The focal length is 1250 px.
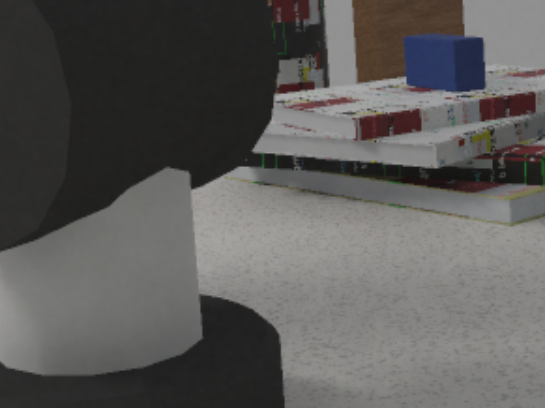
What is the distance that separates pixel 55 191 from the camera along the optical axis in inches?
13.55

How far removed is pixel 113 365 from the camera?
0.39 meters

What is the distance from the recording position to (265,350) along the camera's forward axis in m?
0.40

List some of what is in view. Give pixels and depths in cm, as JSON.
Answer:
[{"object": "book", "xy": [441, 107], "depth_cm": 73.6}]

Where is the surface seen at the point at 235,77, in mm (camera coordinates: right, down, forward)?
(-12, -40, 394)

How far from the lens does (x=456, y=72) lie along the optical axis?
2.565ft

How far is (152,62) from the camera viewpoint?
362 mm

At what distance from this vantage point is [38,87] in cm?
33.9

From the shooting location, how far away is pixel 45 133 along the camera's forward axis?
342mm

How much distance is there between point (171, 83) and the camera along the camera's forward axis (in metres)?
0.37
